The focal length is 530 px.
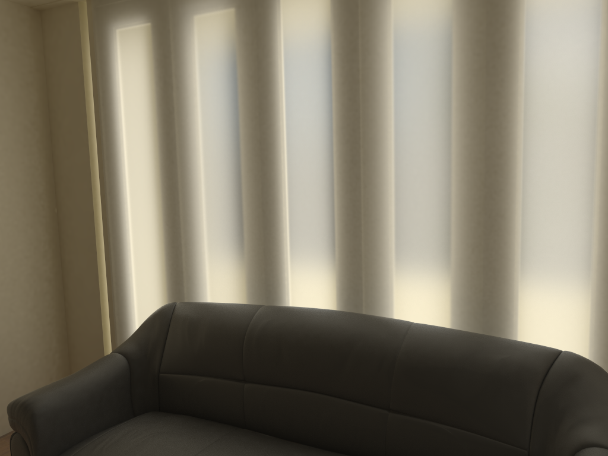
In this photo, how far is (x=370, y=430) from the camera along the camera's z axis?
2065 mm

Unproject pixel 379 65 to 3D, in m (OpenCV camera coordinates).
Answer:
(0.34, -0.72, 2.34)

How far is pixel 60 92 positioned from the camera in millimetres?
3331

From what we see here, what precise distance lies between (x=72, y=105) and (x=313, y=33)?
171cm

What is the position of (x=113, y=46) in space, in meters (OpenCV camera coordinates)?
(-1.10, -1.05, 3.05)

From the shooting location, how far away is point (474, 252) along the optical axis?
7.36 feet

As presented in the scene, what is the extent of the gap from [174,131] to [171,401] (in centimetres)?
142

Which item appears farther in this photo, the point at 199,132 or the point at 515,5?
the point at 199,132

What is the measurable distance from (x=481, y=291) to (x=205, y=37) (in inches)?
73.5

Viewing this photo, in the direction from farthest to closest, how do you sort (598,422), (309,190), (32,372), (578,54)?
(32,372) → (309,190) → (578,54) → (598,422)

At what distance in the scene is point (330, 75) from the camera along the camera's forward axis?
2.45 m

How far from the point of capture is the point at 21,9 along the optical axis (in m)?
3.22

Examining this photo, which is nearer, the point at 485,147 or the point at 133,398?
the point at 485,147

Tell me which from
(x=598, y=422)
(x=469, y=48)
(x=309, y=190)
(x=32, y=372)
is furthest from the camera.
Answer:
(x=32, y=372)

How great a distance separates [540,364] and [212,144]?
1.87 m

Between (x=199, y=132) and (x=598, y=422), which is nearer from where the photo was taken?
(x=598, y=422)

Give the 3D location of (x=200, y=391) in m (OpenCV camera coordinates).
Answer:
(-0.48, 0.76, 2.45)

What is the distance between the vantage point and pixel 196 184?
289 centimetres

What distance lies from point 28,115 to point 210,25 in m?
1.39

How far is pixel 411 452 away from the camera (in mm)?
1992

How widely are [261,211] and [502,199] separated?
117 cm

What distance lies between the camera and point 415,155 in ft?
7.59

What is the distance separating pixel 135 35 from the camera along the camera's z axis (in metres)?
2.97
